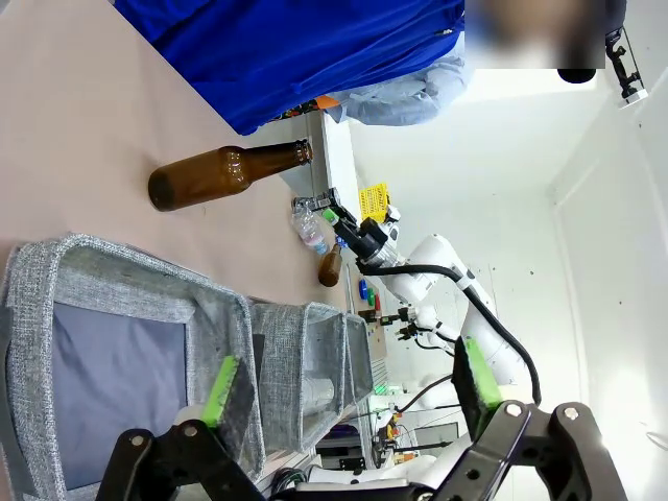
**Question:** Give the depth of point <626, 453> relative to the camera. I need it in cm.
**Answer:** About 200.4 centimeters.

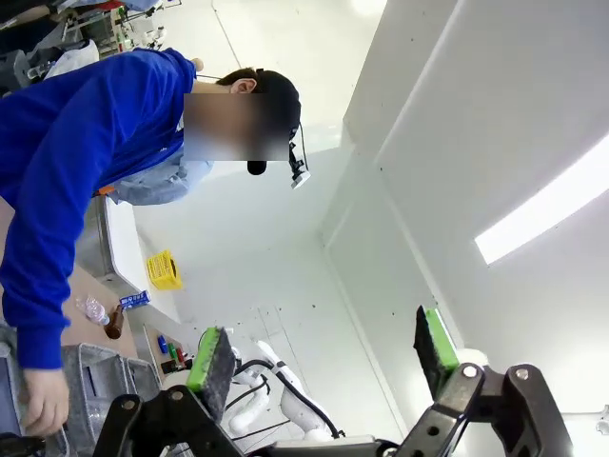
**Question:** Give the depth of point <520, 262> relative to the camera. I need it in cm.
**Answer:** About 151.6 centimeters.

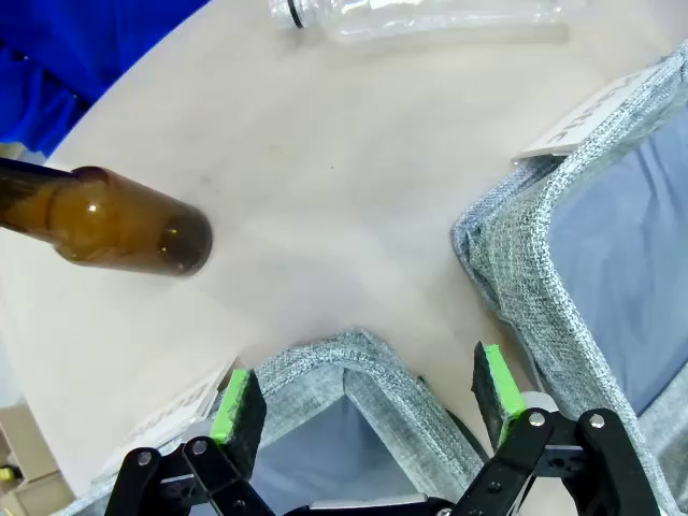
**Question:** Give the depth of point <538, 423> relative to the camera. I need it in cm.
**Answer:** About 8.7 centimeters.

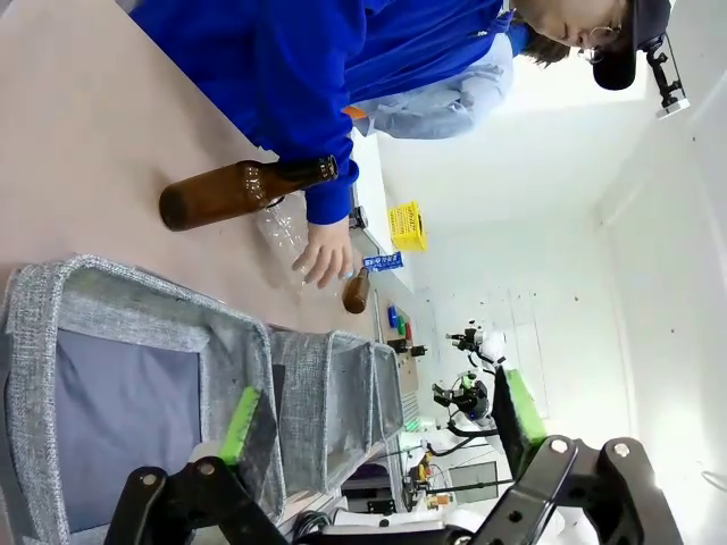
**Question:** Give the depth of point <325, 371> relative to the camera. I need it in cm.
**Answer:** About 48.3 centimeters.

